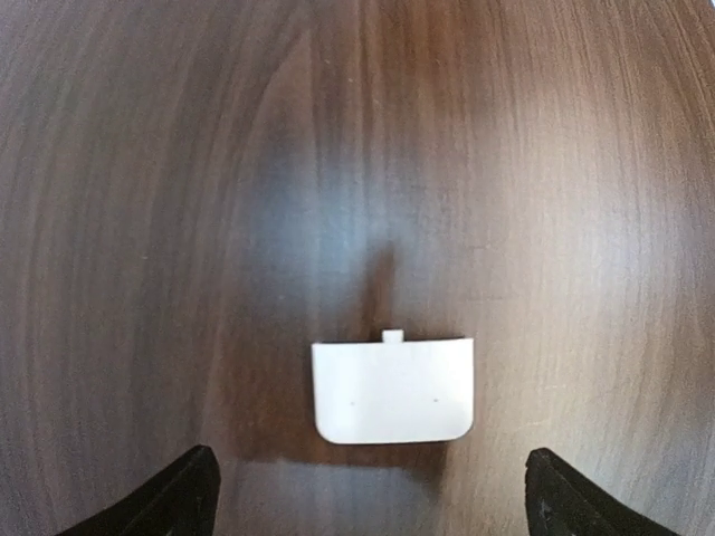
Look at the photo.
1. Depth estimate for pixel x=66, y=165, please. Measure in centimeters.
14.5
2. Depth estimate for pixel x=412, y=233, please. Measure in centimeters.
13.5
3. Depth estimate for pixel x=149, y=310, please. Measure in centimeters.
13.8
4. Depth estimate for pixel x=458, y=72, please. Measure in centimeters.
13.9
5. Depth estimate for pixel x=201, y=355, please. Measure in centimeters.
13.6
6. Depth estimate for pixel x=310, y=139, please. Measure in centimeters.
14.0
